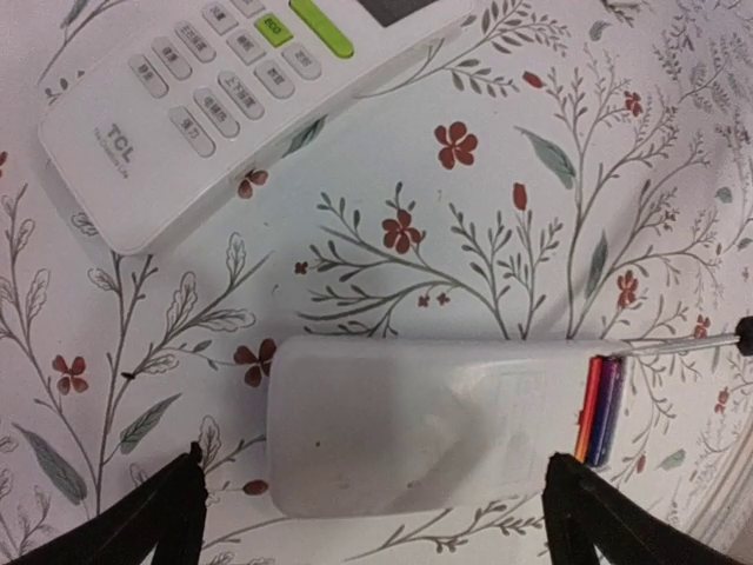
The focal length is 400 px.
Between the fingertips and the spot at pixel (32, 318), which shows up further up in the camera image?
the spot at pixel (32, 318)
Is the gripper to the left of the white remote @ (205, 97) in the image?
no
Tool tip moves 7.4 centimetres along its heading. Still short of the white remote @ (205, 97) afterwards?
no
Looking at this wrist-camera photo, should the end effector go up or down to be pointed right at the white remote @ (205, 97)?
up
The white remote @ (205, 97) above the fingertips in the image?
yes
